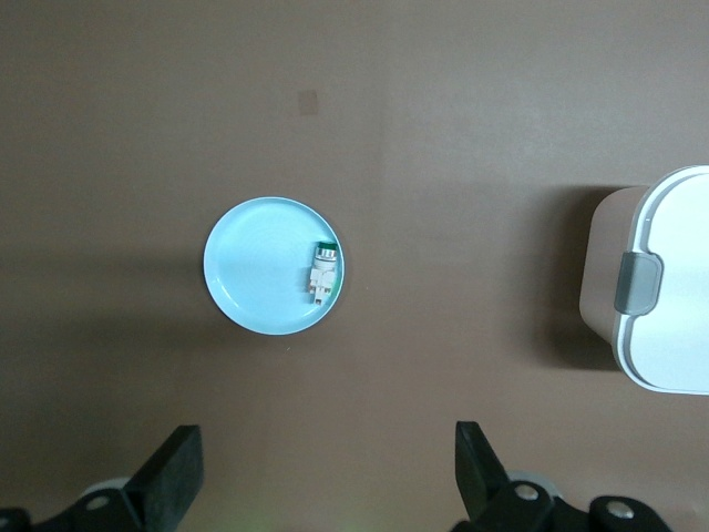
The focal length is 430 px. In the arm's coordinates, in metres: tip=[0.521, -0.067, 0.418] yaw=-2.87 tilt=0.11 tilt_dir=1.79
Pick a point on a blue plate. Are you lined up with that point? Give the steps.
Blue plate: pixel (259, 249)
Spot straight below the gripper: (352, 255)
Gap right in the picture ≈ -0.123 m
Gap up in the picture ≈ 0.012 m
Picture right, in the arm's axes = (cos(yaw), sin(yaw)) = (cos(-2.87), sin(-2.87)) = (-0.963, -0.268)
Picture up, in the arm's axes = (-sin(yaw), cos(yaw)) = (0.268, -0.963)
Move = gap right × picture right + gap up × picture up = -0.123 × (-0.963, -0.268) + 0.012 × (0.268, -0.963) = (0.122, 0.021) m
New position = tip + move = (0.521, -0.067) + (0.122, 0.021) = (0.643, -0.046) m
Length of the move = √(0.122² + 0.021²) = 0.124 m
Lined up (within 0.02 m)? 0.124 ≥ 0.02, so no
